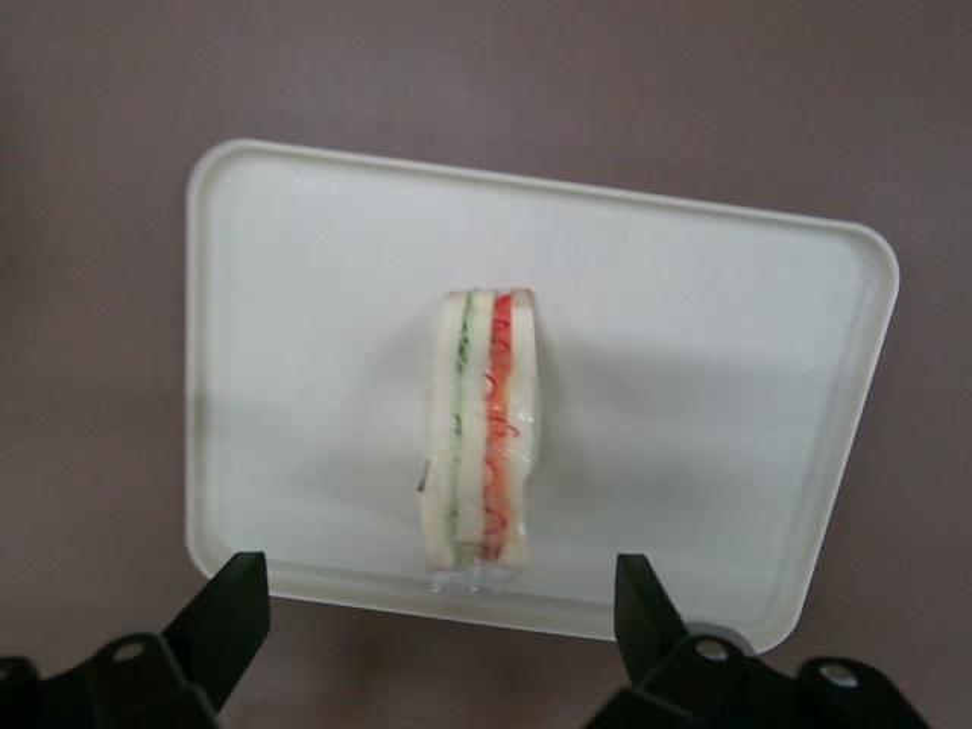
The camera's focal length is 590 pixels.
<question>Would you mind estimating how wide the tray is? A rough figure will do. Say it as you would aloud.</question>
<answer>twenty-seven centimetres</answer>
<question>What's the length of the vector from the tray at (713, 365) to the sandwich at (486, 433)? A rough figure will do. Say it as you would aloud.</question>
<answer>fourteen centimetres</answer>
<question>What size is the tray along its longest edge? A rough figure will do. Say it as you would aloud.</question>
<answer>thirty-nine centimetres</answer>
<question>closest to cam between the sandwich and the tray?</question>
<answer>the sandwich</answer>
